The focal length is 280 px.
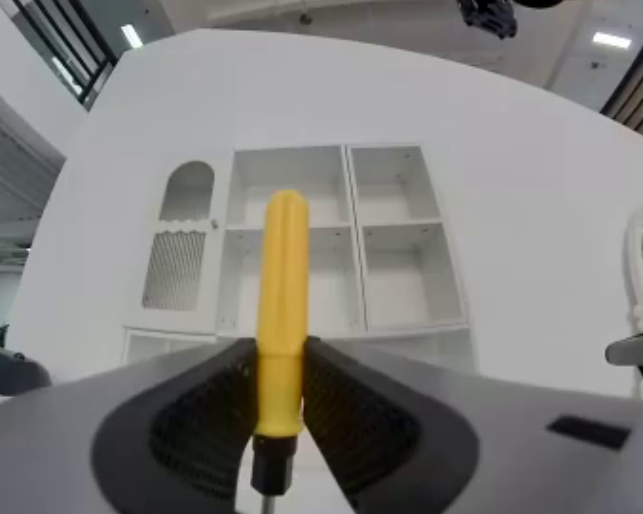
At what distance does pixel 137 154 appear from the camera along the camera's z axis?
1.33 meters

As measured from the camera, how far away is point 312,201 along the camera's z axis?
45.05 inches

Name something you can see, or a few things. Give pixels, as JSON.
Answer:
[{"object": "yellow screwdriver", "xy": [279, 298]}]

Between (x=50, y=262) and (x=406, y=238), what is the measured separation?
1.72 meters

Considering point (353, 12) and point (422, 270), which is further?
point (353, 12)

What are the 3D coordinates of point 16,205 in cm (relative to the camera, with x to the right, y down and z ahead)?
(-327.9, -40.2, 203.3)

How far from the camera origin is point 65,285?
3.559ft

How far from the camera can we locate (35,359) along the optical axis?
0.96m

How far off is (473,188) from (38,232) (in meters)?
2.31

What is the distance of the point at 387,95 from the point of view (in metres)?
1.37

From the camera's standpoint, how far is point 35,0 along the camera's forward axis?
0.88 meters

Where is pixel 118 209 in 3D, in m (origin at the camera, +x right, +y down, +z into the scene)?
(-1.022, -0.210, 1.213)

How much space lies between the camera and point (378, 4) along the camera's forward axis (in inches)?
138.77

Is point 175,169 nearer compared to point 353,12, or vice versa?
point 175,169

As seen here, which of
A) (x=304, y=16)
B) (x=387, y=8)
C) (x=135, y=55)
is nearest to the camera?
(x=135, y=55)

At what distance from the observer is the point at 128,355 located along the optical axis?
0.71m

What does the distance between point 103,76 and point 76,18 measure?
0.62 metres

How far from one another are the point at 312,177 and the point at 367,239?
0.36 metres
